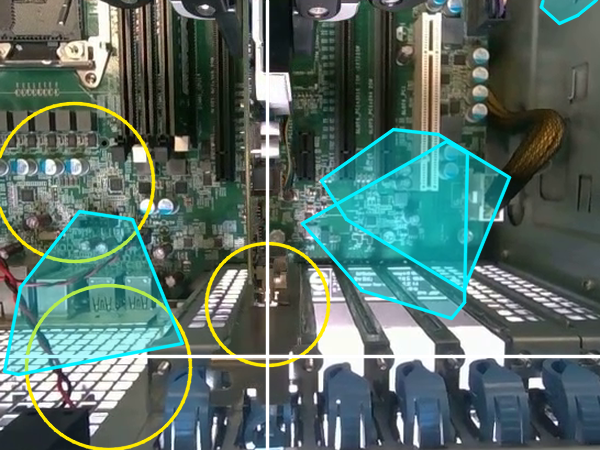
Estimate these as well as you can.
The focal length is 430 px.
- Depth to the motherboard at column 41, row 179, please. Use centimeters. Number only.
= 22.4
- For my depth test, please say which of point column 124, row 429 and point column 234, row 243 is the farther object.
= point column 234, row 243
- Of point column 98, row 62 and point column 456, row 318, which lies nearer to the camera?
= point column 456, row 318
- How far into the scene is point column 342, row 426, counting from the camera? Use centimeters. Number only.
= 10.7
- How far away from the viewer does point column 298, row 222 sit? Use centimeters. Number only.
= 22.9
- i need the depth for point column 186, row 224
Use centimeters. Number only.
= 22.8
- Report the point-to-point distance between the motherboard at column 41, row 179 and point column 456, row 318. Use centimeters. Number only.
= 21.0
